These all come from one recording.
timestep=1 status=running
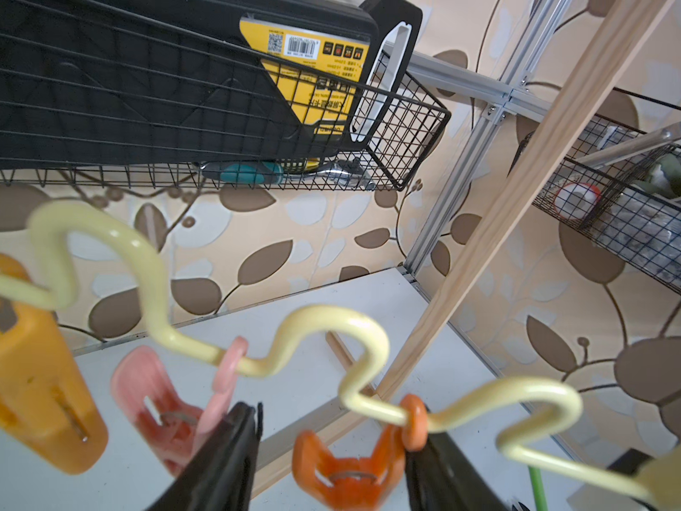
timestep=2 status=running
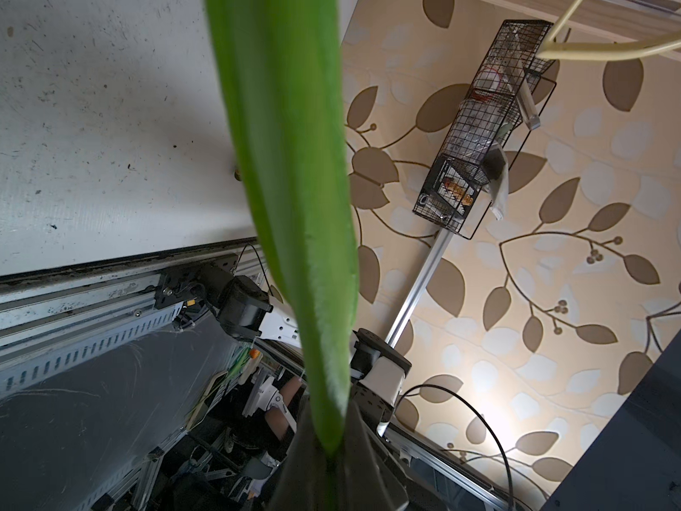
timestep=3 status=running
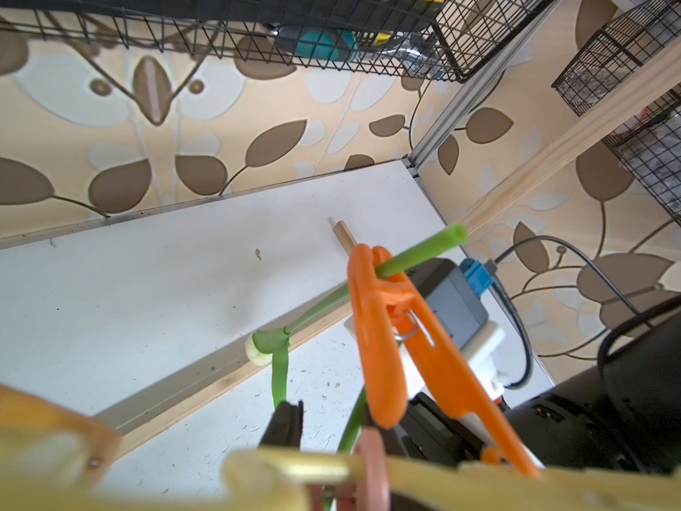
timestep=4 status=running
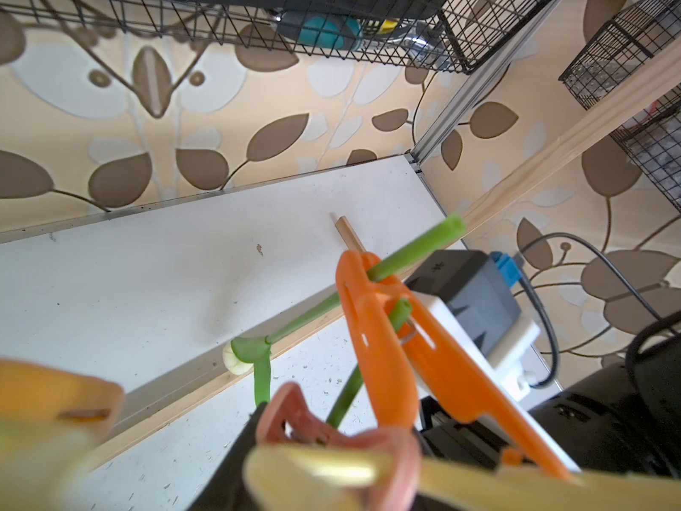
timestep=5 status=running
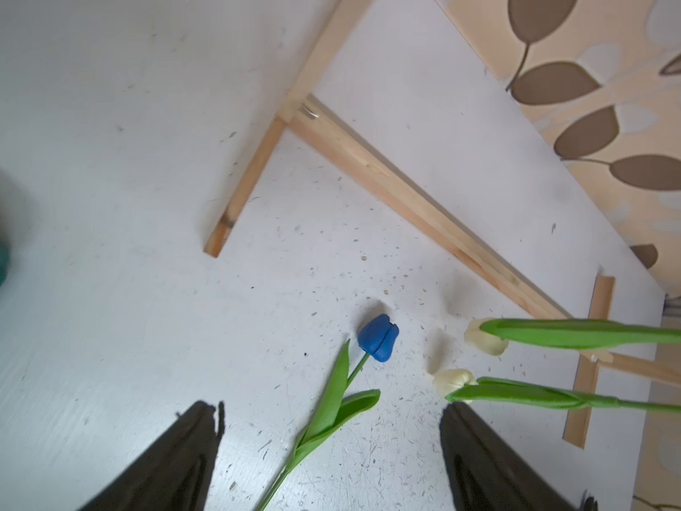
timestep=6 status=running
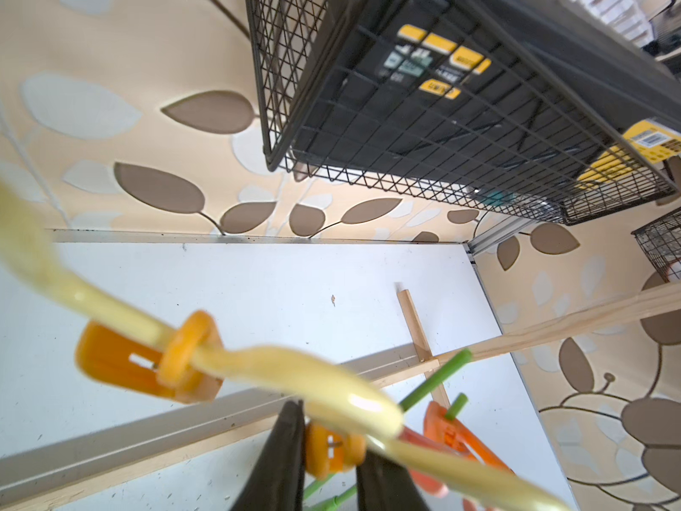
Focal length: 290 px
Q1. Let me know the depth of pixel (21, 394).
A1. 27.8 cm, roughly.

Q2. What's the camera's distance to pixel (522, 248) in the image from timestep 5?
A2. It's 43.6 cm away.

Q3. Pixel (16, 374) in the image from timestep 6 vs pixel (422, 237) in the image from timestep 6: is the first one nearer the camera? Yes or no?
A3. yes

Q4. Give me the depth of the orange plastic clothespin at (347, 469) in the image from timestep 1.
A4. 10.0 cm or so.

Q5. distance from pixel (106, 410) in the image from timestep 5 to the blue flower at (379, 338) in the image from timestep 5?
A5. I get 22.6 cm.

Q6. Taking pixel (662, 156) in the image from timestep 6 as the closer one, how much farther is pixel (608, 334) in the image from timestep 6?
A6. 41.6 cm behind.

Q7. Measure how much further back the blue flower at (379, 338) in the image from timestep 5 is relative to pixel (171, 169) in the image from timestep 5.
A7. Around 5.2 cm, I think.

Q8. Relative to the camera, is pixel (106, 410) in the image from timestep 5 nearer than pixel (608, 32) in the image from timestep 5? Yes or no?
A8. yes

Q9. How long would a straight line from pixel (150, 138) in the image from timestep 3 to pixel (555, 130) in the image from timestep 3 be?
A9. Close to 67.4 cm.

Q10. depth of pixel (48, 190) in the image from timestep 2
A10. Around 25.8 cm.

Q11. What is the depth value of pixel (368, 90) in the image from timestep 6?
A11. It's 10.3 cm away.

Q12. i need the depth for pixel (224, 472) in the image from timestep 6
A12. About 33.2 cm.

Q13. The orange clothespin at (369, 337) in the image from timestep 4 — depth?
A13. The orange clothespin at (369, 337) in the image from timestep 4 sits about 8.6 cm away.

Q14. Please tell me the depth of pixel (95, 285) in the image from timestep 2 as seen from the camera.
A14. Approximately 34.7 cm.

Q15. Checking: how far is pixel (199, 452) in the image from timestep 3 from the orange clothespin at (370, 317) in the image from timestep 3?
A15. Roughly 34.1 cm.

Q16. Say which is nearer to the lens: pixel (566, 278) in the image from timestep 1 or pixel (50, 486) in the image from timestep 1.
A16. Pixel (50, 486) in the image from timestep 1 is closer to the camera.

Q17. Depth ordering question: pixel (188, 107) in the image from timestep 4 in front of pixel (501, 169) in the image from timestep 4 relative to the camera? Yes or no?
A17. yes

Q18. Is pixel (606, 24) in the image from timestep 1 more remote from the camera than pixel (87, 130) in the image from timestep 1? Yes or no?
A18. yes

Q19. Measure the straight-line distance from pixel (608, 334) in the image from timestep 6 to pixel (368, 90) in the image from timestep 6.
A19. approx 77.3 cm

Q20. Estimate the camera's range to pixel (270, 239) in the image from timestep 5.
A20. Its depth is about 26.3 cm.

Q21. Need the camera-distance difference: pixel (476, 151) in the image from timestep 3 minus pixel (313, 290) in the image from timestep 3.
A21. About 20.4 cm further away.

